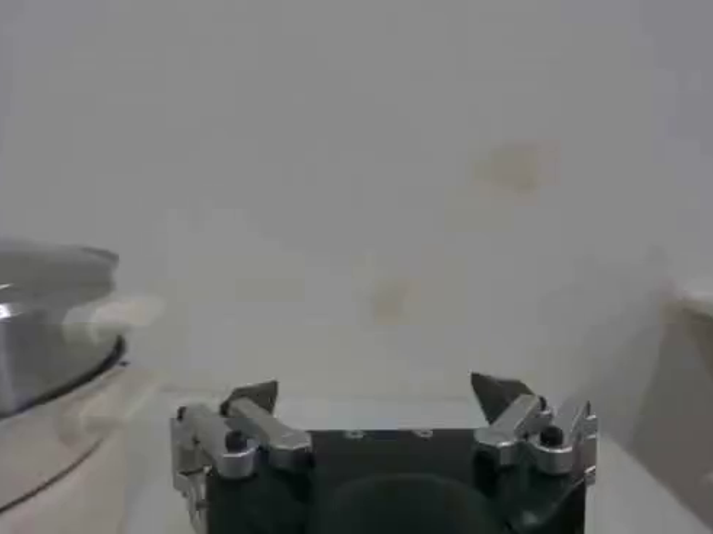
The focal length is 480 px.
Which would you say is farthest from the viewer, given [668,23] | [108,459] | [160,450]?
[668,23]

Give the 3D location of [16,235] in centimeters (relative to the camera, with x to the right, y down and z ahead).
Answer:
(-45.8, -4.2, 63.0)

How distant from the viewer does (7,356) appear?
0.859ft

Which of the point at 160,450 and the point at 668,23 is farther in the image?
the point at 668,23

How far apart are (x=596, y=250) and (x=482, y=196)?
0.165m

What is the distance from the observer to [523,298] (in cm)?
63.0

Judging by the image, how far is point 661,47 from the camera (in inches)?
22.80

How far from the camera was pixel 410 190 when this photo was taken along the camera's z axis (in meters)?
0.617

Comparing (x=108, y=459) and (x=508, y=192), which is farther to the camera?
(x=508, y=192)

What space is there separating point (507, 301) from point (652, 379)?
0.229 metres

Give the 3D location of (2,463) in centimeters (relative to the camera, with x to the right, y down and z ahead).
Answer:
(-20.2, 11.2, 26.4)

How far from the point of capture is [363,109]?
1.985 feet

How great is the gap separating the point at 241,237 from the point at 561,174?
0.423 metres

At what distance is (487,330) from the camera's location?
0.638m

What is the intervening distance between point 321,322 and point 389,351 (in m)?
0.101

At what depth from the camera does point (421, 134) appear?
60.6 centimetres

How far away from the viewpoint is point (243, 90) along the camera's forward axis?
60.7cm

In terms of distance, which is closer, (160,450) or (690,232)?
(160,450)

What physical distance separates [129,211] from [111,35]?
222 millimetres

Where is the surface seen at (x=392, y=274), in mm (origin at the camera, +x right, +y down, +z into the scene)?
(48, 11, 633)

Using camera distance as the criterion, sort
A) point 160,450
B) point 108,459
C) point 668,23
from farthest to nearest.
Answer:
point 668,23 → point 160,450 → point 108,459

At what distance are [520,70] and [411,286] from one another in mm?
304

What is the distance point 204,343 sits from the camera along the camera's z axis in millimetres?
655
